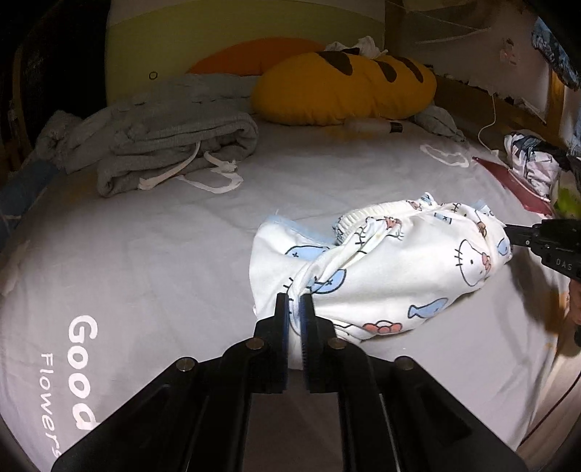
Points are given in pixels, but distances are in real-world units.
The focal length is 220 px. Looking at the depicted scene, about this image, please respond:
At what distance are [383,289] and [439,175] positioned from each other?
324 millimetres

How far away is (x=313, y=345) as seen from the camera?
79 millimetres

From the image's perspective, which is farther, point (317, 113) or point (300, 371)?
point (317, 113)

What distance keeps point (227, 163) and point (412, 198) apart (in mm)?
266

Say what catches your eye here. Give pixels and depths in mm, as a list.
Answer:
- pants (385, 268): 112 mm
- yellow bread-shaped cushion (345, 86): 419 mm
- bed sheet (163, 253): 181 mm

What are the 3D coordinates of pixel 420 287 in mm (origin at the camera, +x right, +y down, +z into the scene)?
(76, 26, 112)

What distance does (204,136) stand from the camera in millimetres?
306

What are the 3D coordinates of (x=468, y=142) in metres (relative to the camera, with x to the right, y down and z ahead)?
(0.612, -0.342, 0.518)

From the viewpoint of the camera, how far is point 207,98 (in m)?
0.555

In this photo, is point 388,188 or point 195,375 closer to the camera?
point 195,375

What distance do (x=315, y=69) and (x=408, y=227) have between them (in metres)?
0.460

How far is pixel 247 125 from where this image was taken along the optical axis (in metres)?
0.328

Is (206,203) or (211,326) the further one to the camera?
(206,203)

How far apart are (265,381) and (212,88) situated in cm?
76.9

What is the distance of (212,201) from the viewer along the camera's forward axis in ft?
0.817

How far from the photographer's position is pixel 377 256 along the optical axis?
116mm

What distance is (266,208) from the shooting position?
0.236 metres

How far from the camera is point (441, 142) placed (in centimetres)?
46.7
